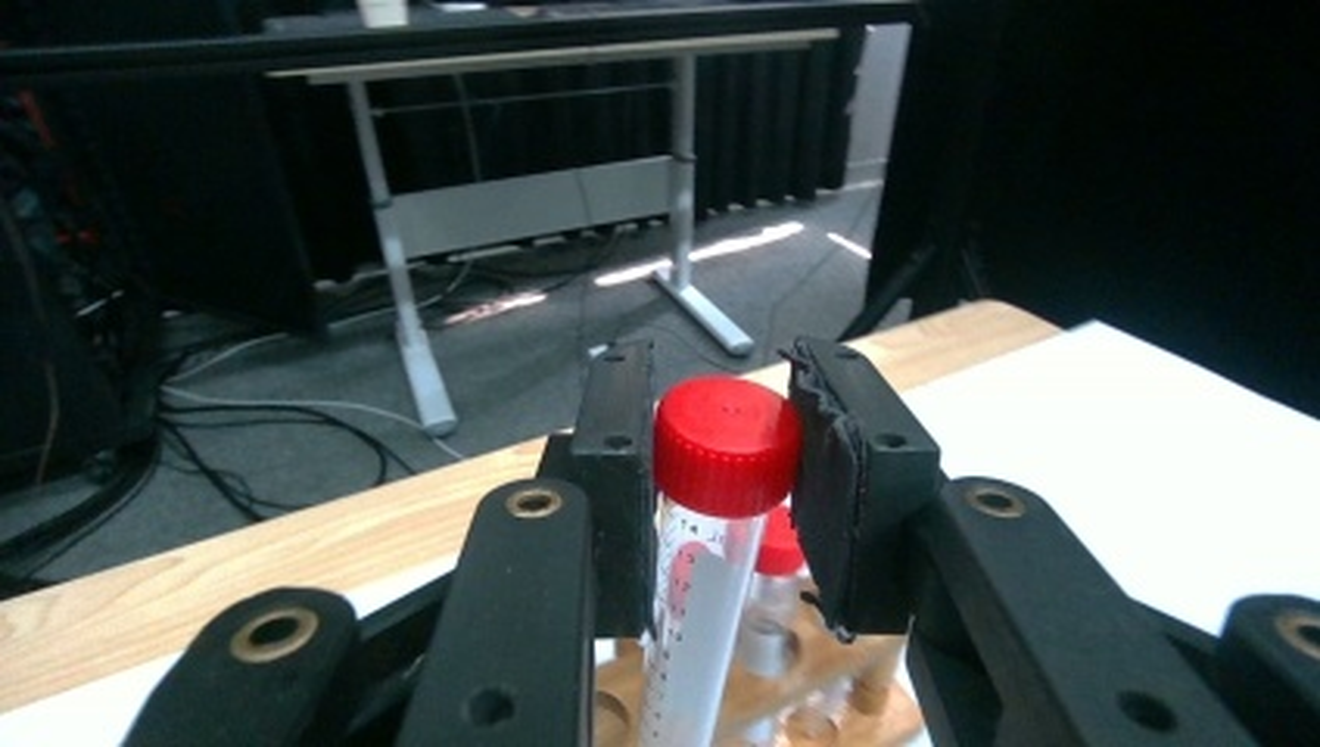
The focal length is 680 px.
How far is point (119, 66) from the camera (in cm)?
76.7
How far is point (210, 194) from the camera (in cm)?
141.3
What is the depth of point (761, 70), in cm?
221.3
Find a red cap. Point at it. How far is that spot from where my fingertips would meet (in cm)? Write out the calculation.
Where the fingertips would meet: at (717, 419), depth ≈ 11.4 cm
Red cap: at (723, 446), depth ≈ 8.7 cm
Forward = object depth - fingertip depth = 8.7 - 11.4 = -2.7 cm
Right of the fingertips ≈ -0.1 cm
Down from the fingertips ≈ 0.2 cm
Total distance = √(forward² + right² + down²) = √((-2.7)² + (-0.1)² + 0.2²) = 2.7 cm
